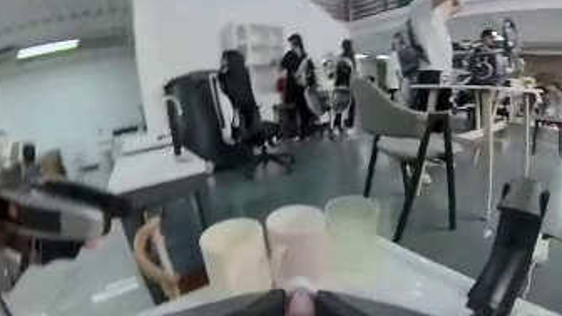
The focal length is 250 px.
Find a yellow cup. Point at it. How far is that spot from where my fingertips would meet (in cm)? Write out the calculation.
Where the fingertips would meet: pixel (285, 288), depth ≈ 10.7 cm
Yellow cup: pixel (233, 253), depth ≈ 28.9 cm
Ahead = object depth − fingertip depth = 28.9 − 10.7 = 18.2 cm
Right of the fingertips ≈ -7.5 cm
Down from the fingertips ≈ 4.7 cm
Straight-line distance = √(ahead² + right² + down²) = √(18.2² + (-7.5)² + 4.7²) = 20.2 cm
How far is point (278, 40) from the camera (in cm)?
418.2
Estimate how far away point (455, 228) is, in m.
1.263
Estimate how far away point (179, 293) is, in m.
0.550
